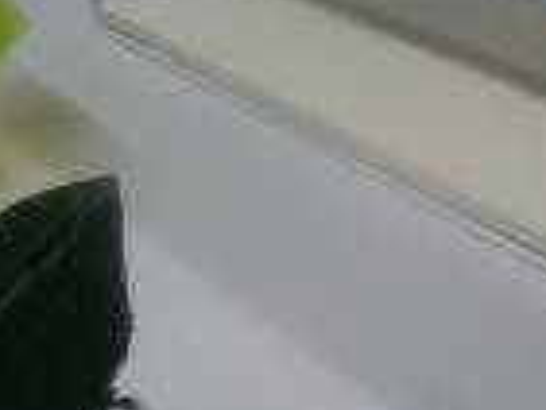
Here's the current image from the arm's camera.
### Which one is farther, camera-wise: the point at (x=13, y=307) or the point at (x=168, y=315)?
That's the point at (x=168, y=315).

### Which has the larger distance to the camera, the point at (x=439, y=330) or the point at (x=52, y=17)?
The point at (x=52, y=17) is further away.

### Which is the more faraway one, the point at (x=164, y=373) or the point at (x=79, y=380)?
Probably the point at (x=164, y=373).

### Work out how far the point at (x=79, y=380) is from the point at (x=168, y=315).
It's about 190 mm.

